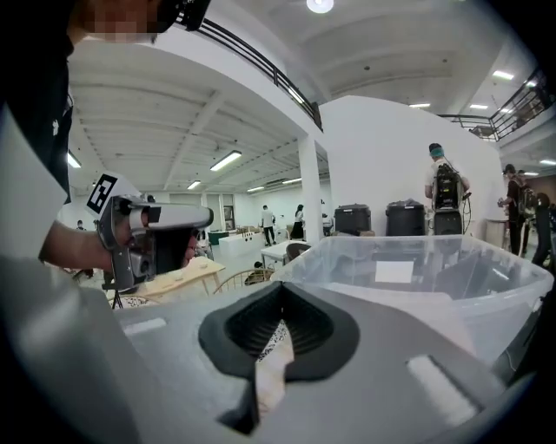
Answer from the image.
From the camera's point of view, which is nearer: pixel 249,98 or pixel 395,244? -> pixel 395,244
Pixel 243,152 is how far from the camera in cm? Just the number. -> 295.7
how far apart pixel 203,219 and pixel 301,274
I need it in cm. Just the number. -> 30.7
